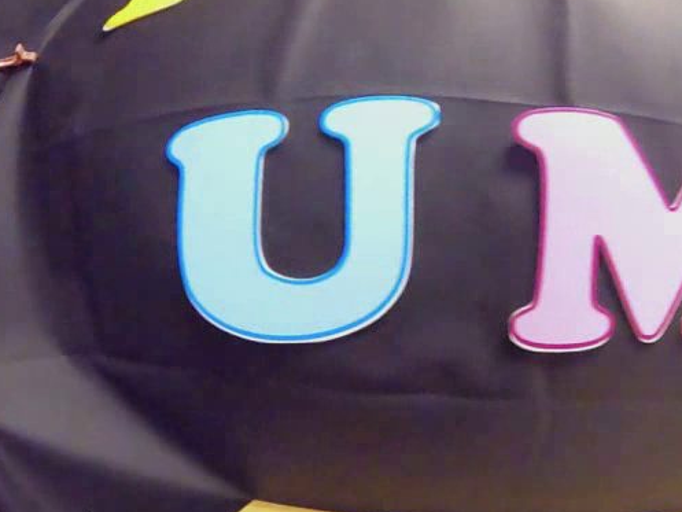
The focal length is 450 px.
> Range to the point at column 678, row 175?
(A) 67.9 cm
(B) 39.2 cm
B
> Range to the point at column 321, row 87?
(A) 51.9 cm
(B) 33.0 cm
A
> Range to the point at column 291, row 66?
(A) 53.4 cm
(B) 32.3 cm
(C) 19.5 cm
A
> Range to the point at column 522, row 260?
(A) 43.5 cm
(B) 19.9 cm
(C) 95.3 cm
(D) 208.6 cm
A
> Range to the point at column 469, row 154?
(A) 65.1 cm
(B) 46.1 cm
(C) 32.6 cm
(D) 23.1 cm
B
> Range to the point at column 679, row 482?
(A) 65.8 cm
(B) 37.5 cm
B
